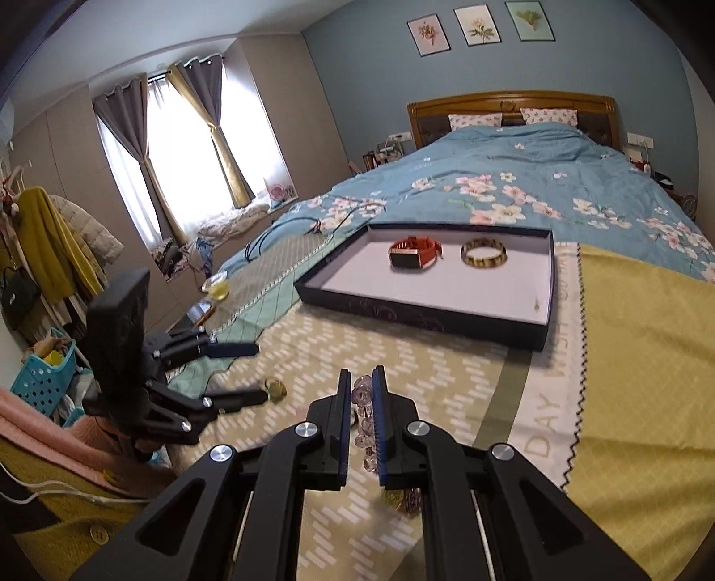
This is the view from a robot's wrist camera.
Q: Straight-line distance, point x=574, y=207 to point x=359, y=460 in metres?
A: Around 0.860 meters.
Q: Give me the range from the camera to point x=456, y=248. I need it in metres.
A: Around 0.373 meters.
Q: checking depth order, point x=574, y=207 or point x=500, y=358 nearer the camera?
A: Point x=500, y=358.
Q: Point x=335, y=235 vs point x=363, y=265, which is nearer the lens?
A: Point x=363, y=265.
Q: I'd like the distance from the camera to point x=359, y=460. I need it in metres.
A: Around 0.169 meters.
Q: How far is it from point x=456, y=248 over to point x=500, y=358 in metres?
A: Around 0.205 meters.
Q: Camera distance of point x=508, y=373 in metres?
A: Around 0.191 meters.
